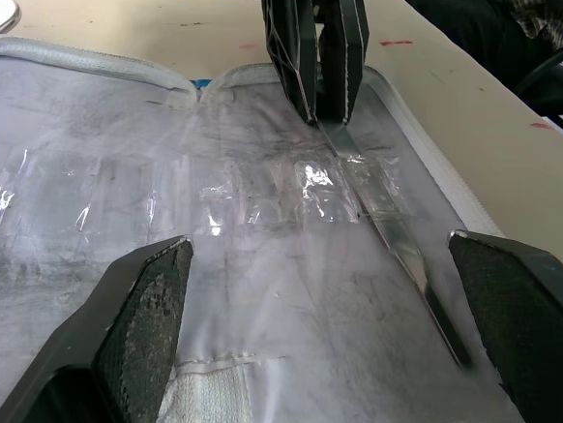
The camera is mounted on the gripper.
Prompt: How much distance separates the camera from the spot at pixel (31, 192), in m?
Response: It's roughly 0.121 m from the lens.

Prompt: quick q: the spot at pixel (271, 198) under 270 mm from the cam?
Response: yes

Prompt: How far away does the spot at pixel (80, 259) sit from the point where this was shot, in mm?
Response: 104 mm, roughly.

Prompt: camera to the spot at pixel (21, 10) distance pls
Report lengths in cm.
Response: Depth: 25.8 cm.

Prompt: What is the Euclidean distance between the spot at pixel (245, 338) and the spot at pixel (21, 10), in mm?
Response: Around 293 mm.

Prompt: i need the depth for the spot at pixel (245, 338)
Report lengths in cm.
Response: About 9.1 cm.

